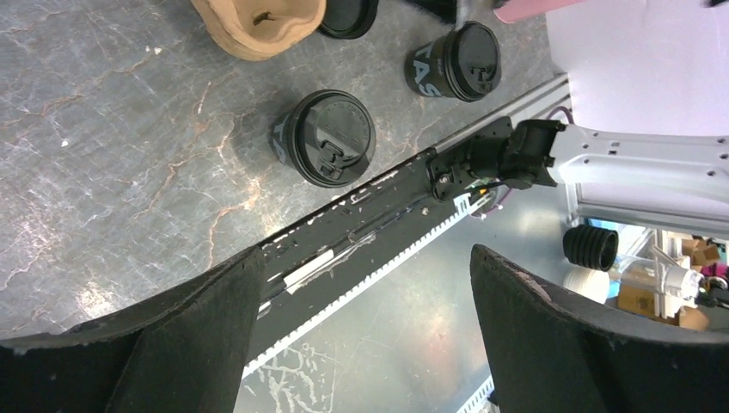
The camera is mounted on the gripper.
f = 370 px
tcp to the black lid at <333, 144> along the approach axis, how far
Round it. 0.18 m
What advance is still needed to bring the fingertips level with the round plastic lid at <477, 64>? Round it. 0.32 m
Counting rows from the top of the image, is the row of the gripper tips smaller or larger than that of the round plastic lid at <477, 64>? Larger
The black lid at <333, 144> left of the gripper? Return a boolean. True
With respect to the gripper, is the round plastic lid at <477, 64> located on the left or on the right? Right
